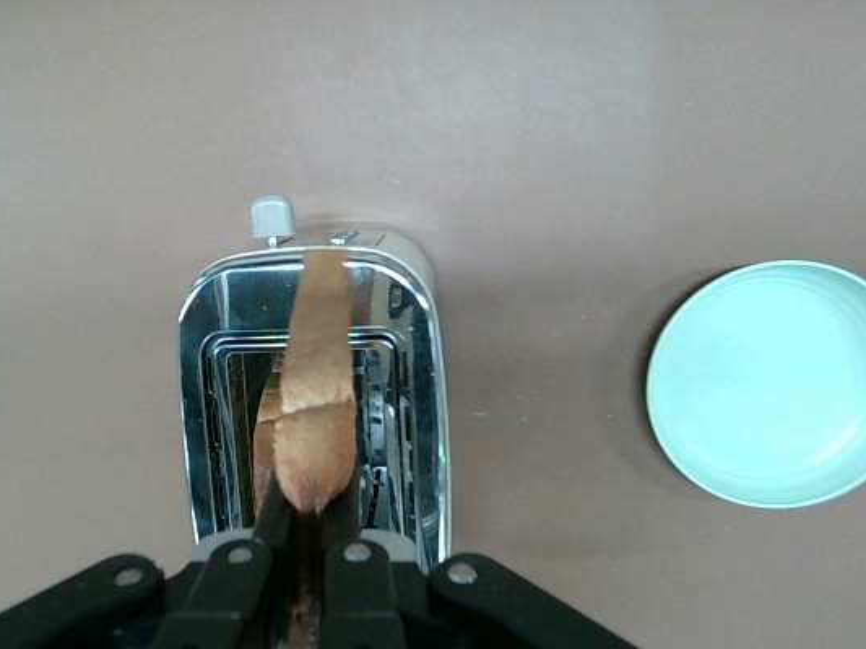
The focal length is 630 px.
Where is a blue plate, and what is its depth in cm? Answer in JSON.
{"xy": [757, 373], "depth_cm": 50.1}
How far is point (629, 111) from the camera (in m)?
0.491
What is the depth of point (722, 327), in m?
0.499
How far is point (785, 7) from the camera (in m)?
0.470
